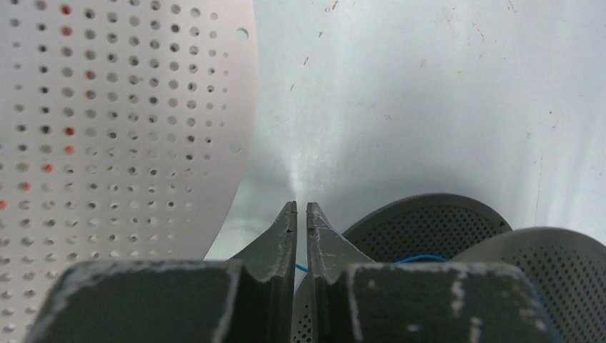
If the arm picks up objects in order from the left of the image to the right, which does it grab first, the grey spool @ <558, 255> or the white perforated spool @ <129, 92>?

the white perforated spool

Would sliding the white perforated spool @ <129, 92> rightward in the image start closing the horizontal gap to the grey spool @ <558, 255>?

yes

